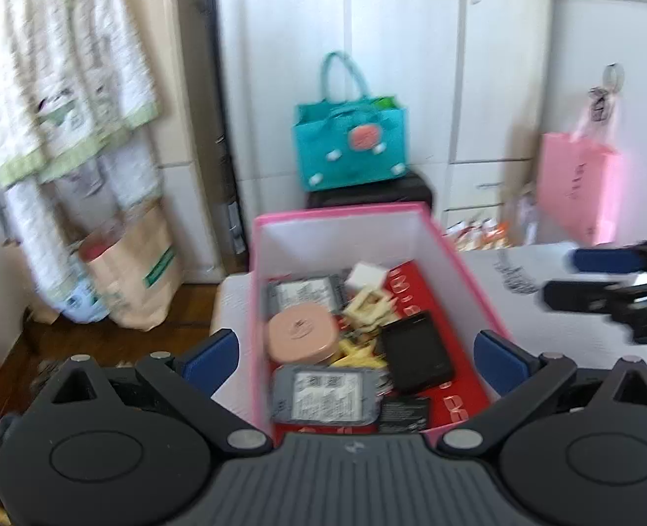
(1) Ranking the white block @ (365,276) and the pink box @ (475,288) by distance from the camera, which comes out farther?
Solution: The more distant is the white block.
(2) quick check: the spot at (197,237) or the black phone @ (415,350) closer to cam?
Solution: The black phone @ (415,350) sits closer.
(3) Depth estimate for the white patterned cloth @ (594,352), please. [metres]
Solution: That's 0.368 metres.
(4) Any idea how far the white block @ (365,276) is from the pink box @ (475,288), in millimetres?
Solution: Close to 160 millimetres.
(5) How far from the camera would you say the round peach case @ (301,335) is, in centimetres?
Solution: Close to 38.2 centimetres.
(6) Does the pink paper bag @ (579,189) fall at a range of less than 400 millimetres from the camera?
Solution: no
